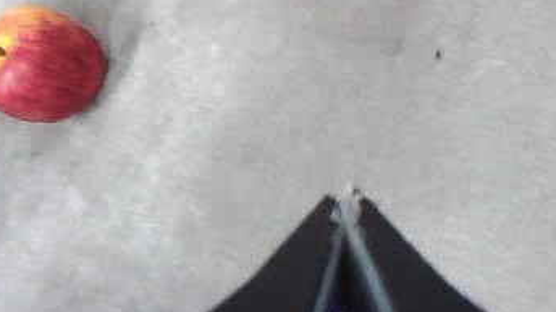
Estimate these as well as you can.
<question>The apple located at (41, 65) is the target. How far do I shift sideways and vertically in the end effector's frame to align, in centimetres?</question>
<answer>Move the gripper 19.0 cm left and 8.6 cm down.</answer>
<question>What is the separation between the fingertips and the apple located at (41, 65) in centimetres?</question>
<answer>Looks like 36.8 cm.</answer>
